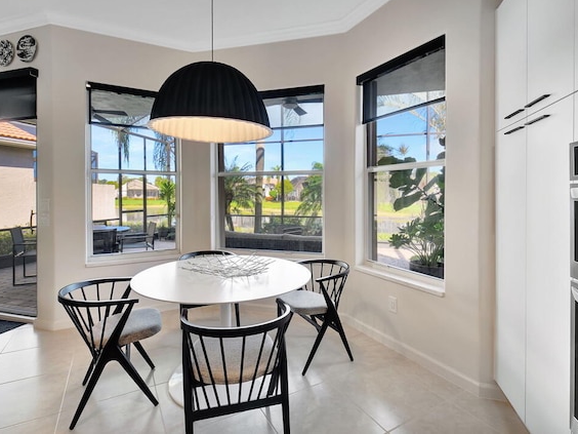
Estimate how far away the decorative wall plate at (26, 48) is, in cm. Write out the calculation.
Endpoints: (26, 34), (26, 62)
Physical size ≈ 27.9 cm
Size in pixels = 62 - 34 = 28 px
Focal length ≈ 330 px
Distance = focal length * physical size / size in pixels = 330 * 27.9 / 28 = 328.8 cm
